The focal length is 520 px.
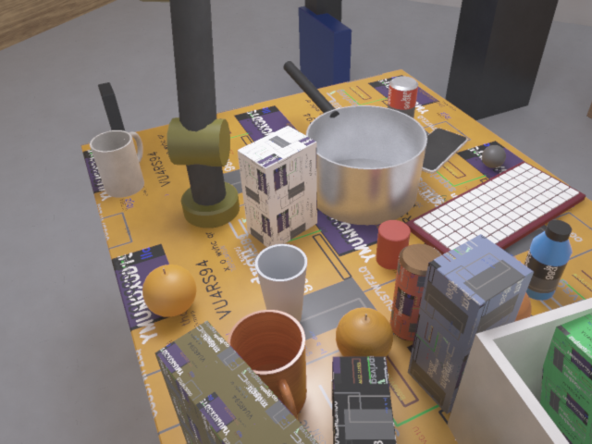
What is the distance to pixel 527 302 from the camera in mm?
651

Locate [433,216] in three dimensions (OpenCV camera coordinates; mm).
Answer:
(225, -8, 848)

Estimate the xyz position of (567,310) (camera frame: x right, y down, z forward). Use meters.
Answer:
(0.265, 0.086, 0.502)

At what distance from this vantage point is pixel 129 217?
897 mm

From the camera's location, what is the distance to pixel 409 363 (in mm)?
636

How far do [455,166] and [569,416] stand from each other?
547 mm

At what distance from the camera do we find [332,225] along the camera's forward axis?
866 mm

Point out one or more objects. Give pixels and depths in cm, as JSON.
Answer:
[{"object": "can", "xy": [410, 289], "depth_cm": 61.9}, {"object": "cylinder", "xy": [391, 242], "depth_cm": 74.8}, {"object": "cup", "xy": [282, 268], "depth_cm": 69.9}, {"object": "keyboard", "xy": [497, 209], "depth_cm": 85.8}]

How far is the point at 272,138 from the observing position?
2.546 ft

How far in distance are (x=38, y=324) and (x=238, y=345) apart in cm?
113.9

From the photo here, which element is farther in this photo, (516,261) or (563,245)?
(563,245)

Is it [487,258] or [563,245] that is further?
[563,245]

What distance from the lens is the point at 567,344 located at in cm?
49.4

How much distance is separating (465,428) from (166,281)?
15.95 inches

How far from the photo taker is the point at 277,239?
81.5cm

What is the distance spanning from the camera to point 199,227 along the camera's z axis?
86.7 centimetres

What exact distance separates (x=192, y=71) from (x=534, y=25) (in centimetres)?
185.0

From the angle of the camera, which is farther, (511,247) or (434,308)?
(511,247)
